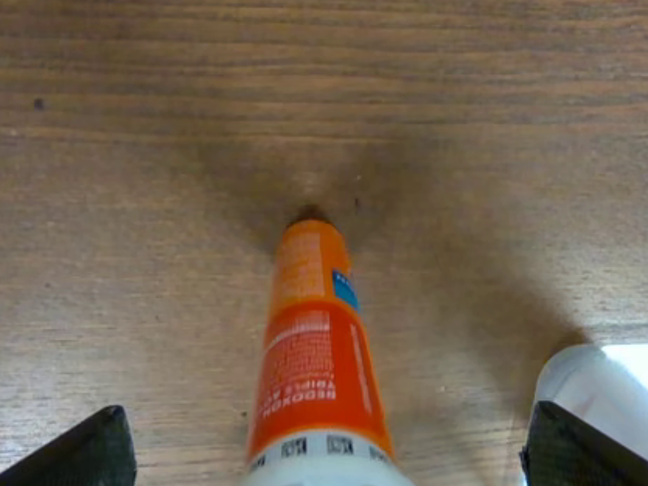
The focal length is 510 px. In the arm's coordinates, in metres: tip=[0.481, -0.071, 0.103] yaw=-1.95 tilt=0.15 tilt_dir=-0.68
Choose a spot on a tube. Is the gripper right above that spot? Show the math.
Tube: at (319, 359)
Where the gripper would land: (320, 251)
Gap right in the picture ≈ -0.001 m
Gap up in the picture ≈ 0.010 m, after correcting for the viewing angle (in raw pixels, the point is below the landing spot)
Picture right, in the arm's axes = (cos(yaw), sin(yaw)) = (cos(-1.95), sin(-1.95)) = (-0.370, -0.929)
Picture up, in the arm's axes = (-sin(yaw), cos(yaw)) = (0.929, -0.370)
Move = gap right · picture right + gap up · picture up = -0.001 · (-0.370, -0.929) + 0.010 · (0.929, -0.370) = (0.010, -0.003) m
New position = tip + move = (0.481, -0.071) + (0.010, -0.003) = (0.491, -0.074) m
Length of the move = √(0.010² + (-0.003)²) = 0.010 m
Lined up (within 0.02 m)? 0.010 < 0.02, so yes
